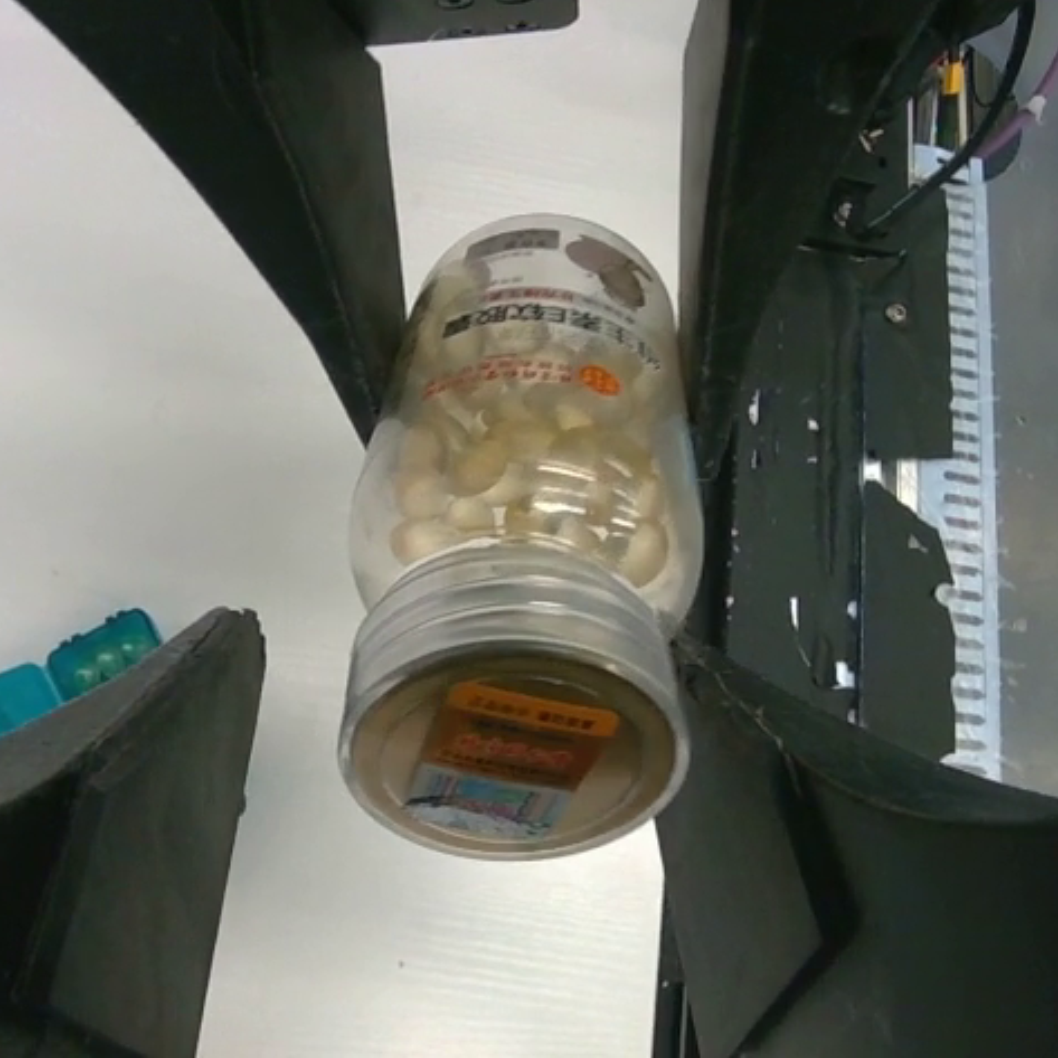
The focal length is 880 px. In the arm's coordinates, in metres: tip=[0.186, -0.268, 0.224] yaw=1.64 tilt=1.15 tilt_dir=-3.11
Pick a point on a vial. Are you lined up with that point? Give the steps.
Vial: pixel (524, 522)
Where the gripper would land if it went straight down: (445, 633)
Error right in the image ≈ 0.005 m
Error up in the image ≈ 0.006 m
Image right, in the arm's axes = (cos(yaw), sin(yaw)) = (cos(1.64), sin(1.64)) = (-0.069, 0.998)
Image up, in the arm's axes = (-sin(yaw), cos(yaw)) = (-0.998, -0.069)
Move = error right × image right + error up × image up = 0.005 × (-0.069, 0.998) + 0.006 × (-0.998, -0.069) = (-0.006, 0.005) m
Target = tip + move = (0.186, -0.268) + (-0.006, 0.005) = (0.180, -0.263) m
Distance to move = √((-0.006)² + 0.005²) = 0.008 m
Lined up (within 0.02 m)? 0.008 < 0.02, so yes
